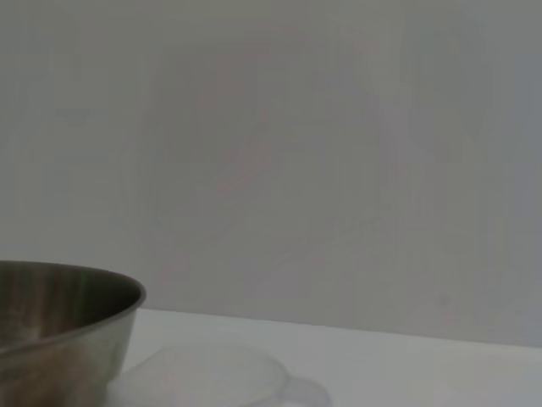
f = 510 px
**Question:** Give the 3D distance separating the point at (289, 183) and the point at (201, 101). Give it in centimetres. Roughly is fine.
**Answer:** 13 centimetres

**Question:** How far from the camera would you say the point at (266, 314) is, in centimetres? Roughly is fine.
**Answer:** 57 centimetres

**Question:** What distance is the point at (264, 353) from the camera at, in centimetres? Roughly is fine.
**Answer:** 48 centimetres

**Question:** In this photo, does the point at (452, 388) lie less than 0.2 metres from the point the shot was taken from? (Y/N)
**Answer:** N

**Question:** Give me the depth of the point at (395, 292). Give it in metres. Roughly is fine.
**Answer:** 0.54 metres

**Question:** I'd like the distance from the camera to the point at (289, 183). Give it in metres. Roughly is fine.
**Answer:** 0.54 metres

